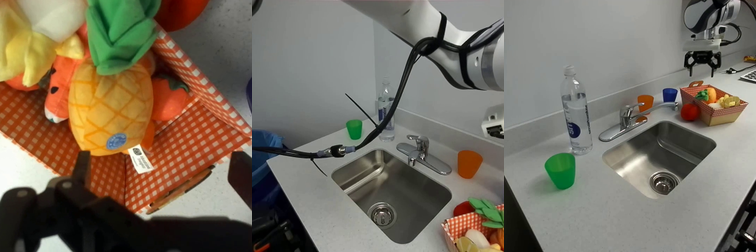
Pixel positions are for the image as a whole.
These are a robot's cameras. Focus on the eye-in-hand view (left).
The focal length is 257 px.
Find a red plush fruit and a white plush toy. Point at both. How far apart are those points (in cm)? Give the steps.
Red plush fruit: at (167, 100), depth ≈ 26.9 cm
White plush toy: at (55, 17), depth ≈ 20.9 cm
Gap in the image plane ≈ 12.2 cm
Depth gap = 26.9 - 20.9 = 6.0 cm
Total distance = √(gap in the image plane² + depth gap²) = √(12.2² + 6.0²) = 13.6 cm
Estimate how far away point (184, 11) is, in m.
0.215
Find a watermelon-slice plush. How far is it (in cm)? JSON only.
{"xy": [58, 89], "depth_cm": 26.9}
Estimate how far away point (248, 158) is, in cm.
14.2
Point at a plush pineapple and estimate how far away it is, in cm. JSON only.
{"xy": [110, 108], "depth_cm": 21.4}
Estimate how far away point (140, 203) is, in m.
0.297
